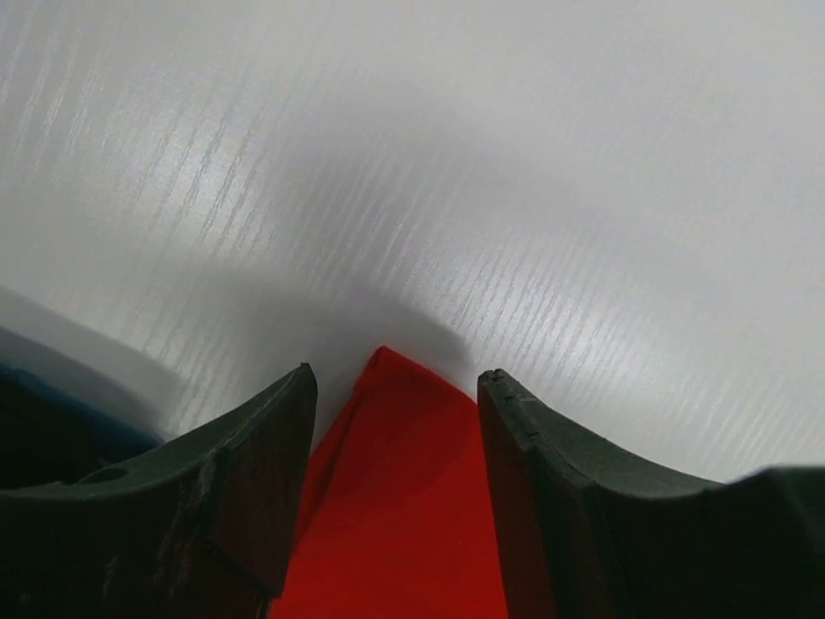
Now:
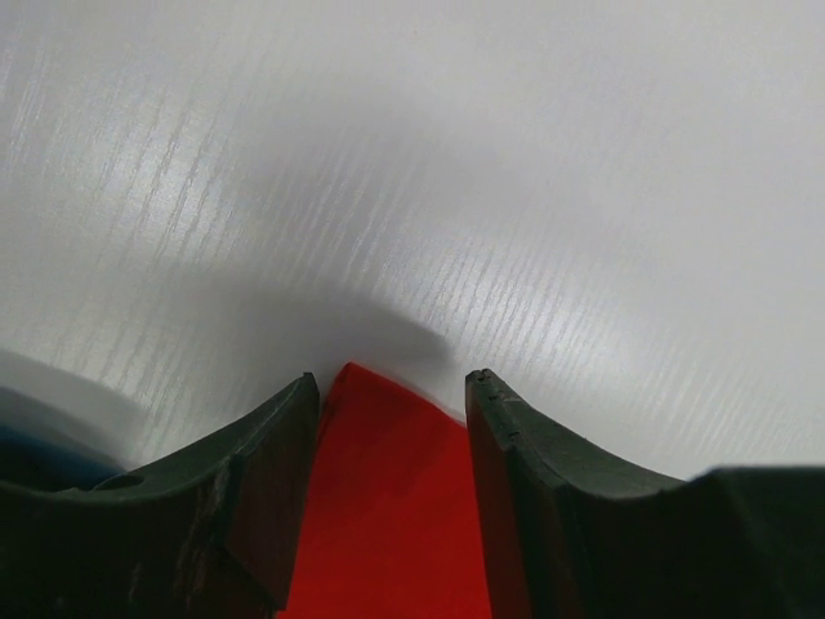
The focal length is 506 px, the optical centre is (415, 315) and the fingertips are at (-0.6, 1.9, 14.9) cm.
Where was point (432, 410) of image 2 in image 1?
[465, 401]
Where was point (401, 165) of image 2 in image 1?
[436, 166]
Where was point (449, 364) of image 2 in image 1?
[481, 355]
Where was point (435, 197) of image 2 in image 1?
[470, 196]
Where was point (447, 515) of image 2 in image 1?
[474, 508]
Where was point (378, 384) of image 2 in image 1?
[410, 371]
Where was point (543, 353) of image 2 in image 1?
[578, 348]
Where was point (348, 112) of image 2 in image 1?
[384, 116]
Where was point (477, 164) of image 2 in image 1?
[513, 165]
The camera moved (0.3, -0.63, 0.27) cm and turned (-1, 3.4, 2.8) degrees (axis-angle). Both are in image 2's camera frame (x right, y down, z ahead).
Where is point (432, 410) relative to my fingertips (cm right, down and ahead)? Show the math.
Same point in image 1: (465, 401)
Lens distortion: small
Without the rotation = (465, 401) rotated by (1, -3.4, -2.8) degrees = (439, 390)
Disparity in y = 390 - 410 = -20 px
Pixels from centre = 390 - 315 = 75 px
Depth = (focal length · move down - pixels from centre · move ahead) / disparity = (506 · (-0.63) - 75 · 0.27) / (-20) = (-318.78 - 20.25) / (-20) = -339.03 / (-20) = 17.0 cm
Right of the camera = (x - centre x) · depth / focal length = (432 - 415) · 17.0 / 506 = 0.6 cm
Down from the camera = (y - centre y) · depth / focal length = (410 - 315) · 17.0 / 506 = 3.2 cm
Offset = (right, down, depth) - fingertips = (0.6, 3.2, 17.0) - (-0.6, 1.9, 14.9) = (1.2, 1.3, 2.1) cm
Would the fingertips close on that exact spot? no
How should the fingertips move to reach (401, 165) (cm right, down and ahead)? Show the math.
Same point in image 1: (436, 166)
Lens distortion: small
Without the rotation = (436, 166) rotated by (1, -3.4, -2.8) degrees = (398, 156)
Disparity in y = 156 - 165 = -9 px, too small to triangulate
Depth ≈ 14.2 cm
Right of the camera = (x - centre x) · depth / focal length = (401 - 415) · 14.2 / 506 = -0.4 cm
Down from the camera = (y - centre y) · depth / focal length = (165 - 315) · 14.2 / 506 = -4.2 cm
Offset = (right, down, depth) - fingertips = (-0.4, -4.2, 14.2) - (-0.6, 1.9, 14.9) = (0.2, -6.1, -0.7) cm
Would the fingertips close on that exact spot? no
